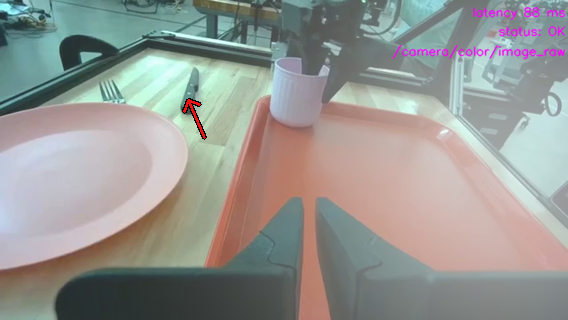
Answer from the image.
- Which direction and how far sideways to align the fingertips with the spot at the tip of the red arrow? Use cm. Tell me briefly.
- Just about 17.6 cm left.
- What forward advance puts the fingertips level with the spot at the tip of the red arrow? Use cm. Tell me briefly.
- 39.3 cm forward.
